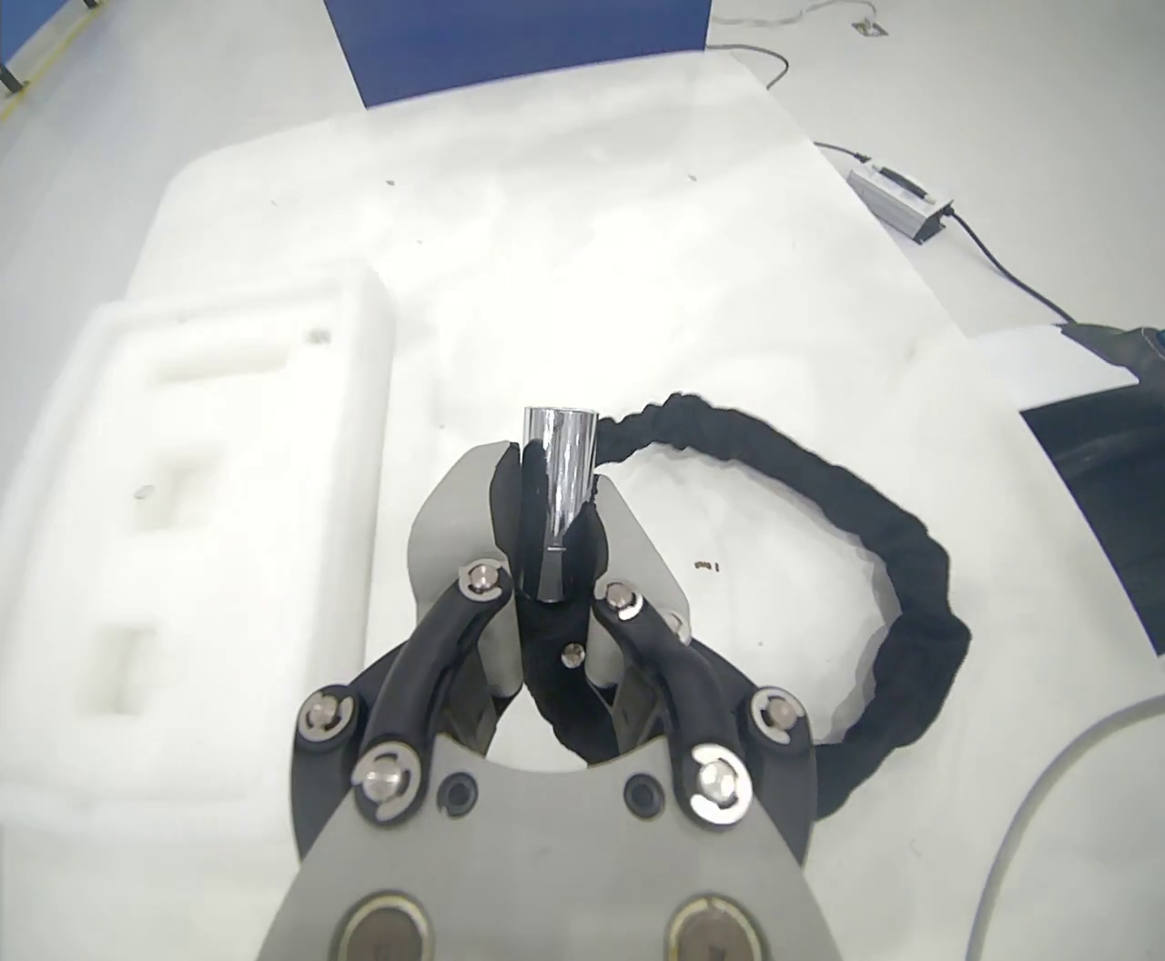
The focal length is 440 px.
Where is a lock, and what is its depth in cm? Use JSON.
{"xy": [557, 464], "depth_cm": 10.6}
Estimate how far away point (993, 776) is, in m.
0.172
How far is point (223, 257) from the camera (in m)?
0.349
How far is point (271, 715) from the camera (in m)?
0.172
